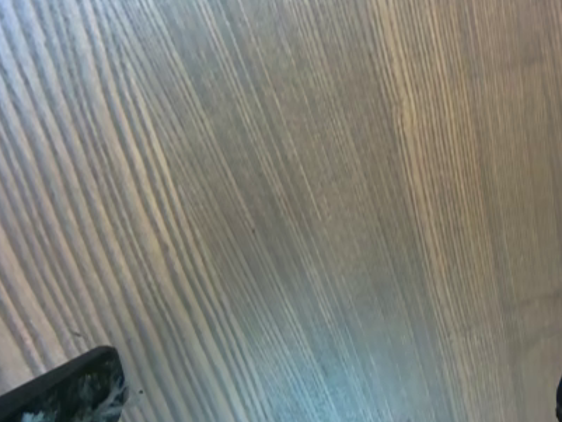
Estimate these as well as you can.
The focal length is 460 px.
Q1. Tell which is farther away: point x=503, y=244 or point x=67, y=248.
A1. Depth comparison of point x=503, y=244 and point x=67, y=248: the farther is point x=503, y=244.

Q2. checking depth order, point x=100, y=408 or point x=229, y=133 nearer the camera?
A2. In the depth comparison of point x=100, y=408 and point x=229, y=133, the closer one is point x=100, y=408.

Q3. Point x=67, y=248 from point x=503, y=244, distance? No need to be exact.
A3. Between point x=67, y=248 and point x=503, y=244, the distance is 26 cm.

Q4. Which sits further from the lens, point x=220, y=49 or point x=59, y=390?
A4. Of point x=59, y=390 and point x=220, y=49, the camera is farther from point x=220, y=49.

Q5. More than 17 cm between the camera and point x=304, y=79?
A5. yes

